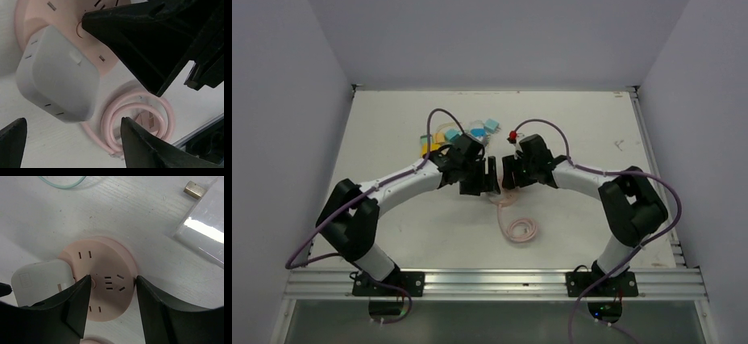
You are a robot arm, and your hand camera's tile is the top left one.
**Question:** sideways move needed to align with the plug at (57, 78)?
**Answer:** left: 0.011 m

**Question:** How far forward of the tool tip is the plug at (57, 78), along the tool axis?
[A] 0.035 m
[B] 0.020 m
**Answer:** B

